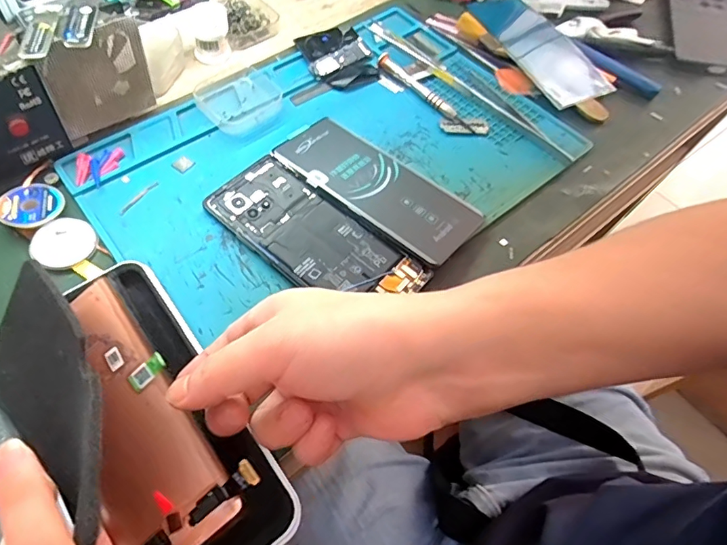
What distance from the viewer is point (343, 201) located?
0.361 m

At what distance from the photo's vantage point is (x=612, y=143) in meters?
0.441

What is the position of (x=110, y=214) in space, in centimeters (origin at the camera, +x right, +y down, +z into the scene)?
(-18.9, -4.3, 33.7)

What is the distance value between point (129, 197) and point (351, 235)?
173mm

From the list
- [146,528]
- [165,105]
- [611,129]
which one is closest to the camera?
[146,528]

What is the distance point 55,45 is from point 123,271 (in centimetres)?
16.4

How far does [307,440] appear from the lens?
8.47 inches

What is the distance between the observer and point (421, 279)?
1.114 ft

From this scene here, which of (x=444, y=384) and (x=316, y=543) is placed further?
(x=316, y=543)

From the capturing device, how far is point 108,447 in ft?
0.803

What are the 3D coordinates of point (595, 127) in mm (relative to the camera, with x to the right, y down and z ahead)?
(199, -127, 452)

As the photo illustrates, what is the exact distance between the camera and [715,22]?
580 millimetres

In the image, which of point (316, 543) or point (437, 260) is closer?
point (437, 260)

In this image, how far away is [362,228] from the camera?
353 millimetres

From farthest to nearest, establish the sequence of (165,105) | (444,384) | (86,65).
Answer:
1. (165,105)
2. (86,65)
3. (444,384)

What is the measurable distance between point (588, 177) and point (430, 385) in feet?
0.976

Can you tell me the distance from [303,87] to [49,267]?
0.263m

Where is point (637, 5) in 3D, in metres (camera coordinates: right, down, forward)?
(0.292, -0.290, 0.566)

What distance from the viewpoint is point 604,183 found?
1.371 feet

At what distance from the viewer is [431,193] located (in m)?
0.383

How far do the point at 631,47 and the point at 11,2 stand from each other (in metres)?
0.602

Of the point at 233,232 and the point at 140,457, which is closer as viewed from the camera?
the point at 140,457

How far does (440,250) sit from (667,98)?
0.294 m
